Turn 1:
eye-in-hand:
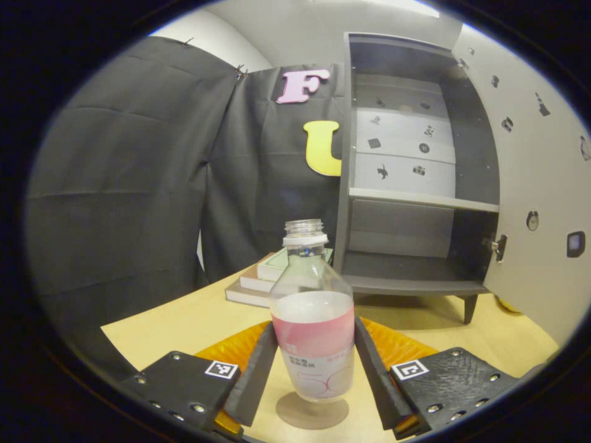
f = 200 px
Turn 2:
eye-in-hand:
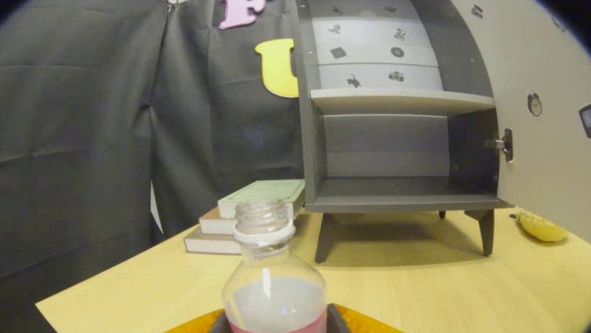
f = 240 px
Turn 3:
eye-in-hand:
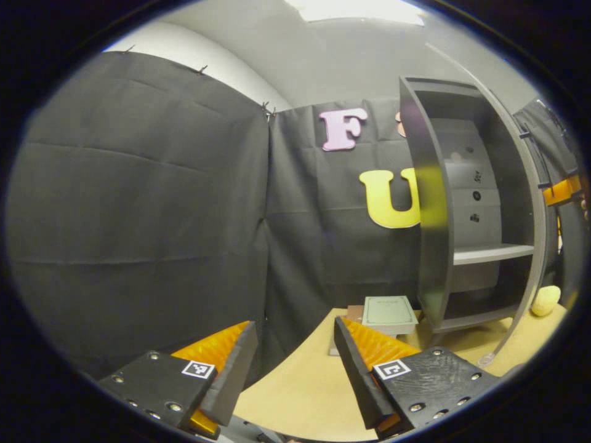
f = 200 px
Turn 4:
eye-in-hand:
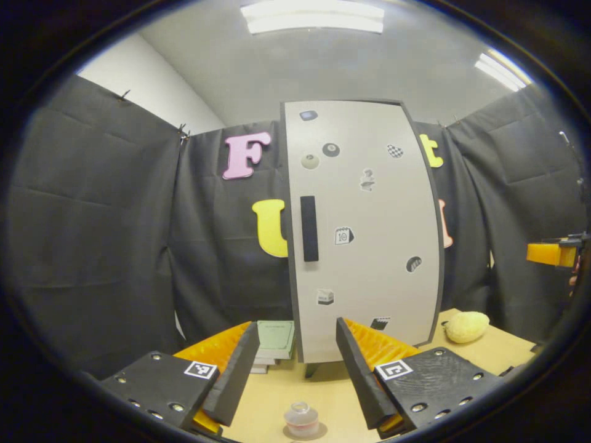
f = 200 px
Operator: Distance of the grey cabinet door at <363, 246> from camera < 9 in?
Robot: Nope
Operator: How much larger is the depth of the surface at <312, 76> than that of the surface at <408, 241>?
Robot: 53.1 in
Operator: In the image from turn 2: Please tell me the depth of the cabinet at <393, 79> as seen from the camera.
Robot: 24.9 in
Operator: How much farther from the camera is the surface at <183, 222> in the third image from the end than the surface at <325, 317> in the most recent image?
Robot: 25.6 in
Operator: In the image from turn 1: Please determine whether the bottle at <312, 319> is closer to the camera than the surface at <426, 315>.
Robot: Yep
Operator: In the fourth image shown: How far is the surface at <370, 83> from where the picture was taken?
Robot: 71.3 in
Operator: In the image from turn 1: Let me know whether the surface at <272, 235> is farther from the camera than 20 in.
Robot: Yep
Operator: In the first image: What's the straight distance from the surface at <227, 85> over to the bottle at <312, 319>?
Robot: 61.5 in
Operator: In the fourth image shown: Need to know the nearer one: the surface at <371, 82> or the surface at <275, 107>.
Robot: The surface at <371, 82>
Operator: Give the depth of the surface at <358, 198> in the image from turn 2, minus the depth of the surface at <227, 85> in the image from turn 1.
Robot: -23.7 in
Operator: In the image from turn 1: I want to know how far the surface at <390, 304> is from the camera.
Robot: 20.0 in
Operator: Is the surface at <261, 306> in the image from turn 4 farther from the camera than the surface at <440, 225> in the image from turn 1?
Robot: Yep
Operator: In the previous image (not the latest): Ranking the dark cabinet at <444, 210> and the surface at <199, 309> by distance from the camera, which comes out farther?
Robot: The surface at <199, 309>
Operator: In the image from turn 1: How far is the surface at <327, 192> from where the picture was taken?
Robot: 36.4 in
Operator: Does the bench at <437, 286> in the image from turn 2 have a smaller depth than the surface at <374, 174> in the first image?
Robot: Yep
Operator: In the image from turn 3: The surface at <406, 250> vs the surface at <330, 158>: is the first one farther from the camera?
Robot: Nope
